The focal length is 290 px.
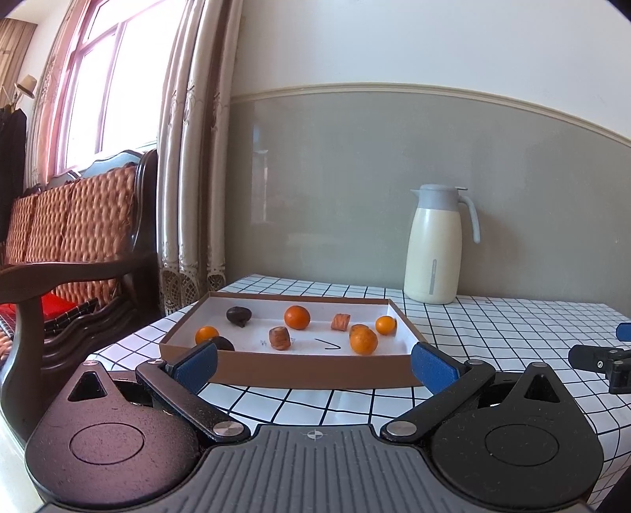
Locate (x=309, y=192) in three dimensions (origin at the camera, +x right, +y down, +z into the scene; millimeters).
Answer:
(-15, -223, 809)

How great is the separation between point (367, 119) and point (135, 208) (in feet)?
2.463

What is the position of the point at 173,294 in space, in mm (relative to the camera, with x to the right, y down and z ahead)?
(-414, 66, 794)

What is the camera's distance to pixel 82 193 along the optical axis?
87.9 centimetres

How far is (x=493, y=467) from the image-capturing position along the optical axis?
1.66 inches

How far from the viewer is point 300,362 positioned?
1.050 feet

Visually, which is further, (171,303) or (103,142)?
(103,142)

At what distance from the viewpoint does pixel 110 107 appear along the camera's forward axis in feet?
3.575

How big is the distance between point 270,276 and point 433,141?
1.959 ft

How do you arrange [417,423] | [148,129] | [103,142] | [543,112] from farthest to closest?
[103,142]
[148,129]
[543,112]
[417,423]

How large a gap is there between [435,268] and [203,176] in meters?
0.666

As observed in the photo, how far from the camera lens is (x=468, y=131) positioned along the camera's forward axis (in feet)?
2.175

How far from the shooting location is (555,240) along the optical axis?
0.644 m

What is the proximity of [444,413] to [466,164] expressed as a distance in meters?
0.795

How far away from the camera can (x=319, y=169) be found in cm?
79.0

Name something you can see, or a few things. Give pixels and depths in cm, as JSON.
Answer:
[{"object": "shallow brown box", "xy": [308, 374], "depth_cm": 32.5}, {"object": "largest orange", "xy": [363, 341], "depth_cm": 40.2}]

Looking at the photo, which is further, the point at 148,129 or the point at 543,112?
the point at 148,129

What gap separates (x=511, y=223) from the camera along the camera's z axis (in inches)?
26.72
